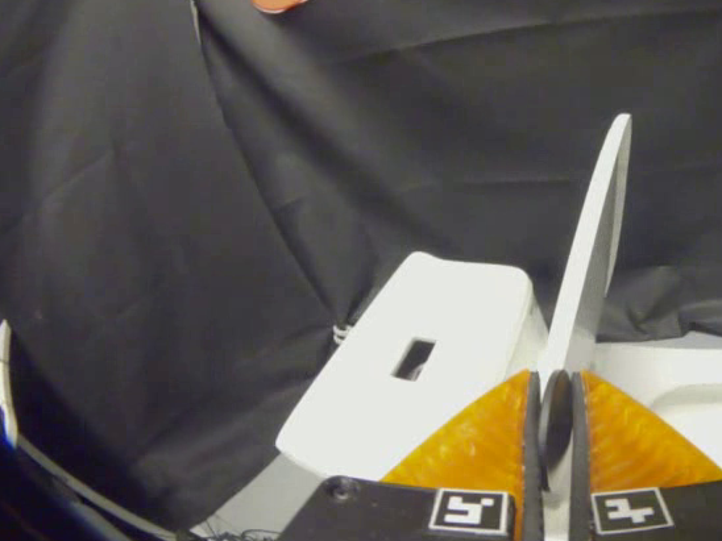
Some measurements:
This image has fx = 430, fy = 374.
For this image, determine the depth of the point at [410, 366].
443 mm
What is the true 3D distance from the point at [410, 366] to pixel [681, 45]?
782 mm
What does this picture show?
A gripper with two orange fingers holds a thin white panel upright beside a white box-like object that has a small rectangular opening in it.
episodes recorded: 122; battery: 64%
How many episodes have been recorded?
122 episodes have been recorded.
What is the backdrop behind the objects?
The backdrop is a dark, wrinkled cloth.
How far does the camera sit from pixel [659, 331]?
1048 mm
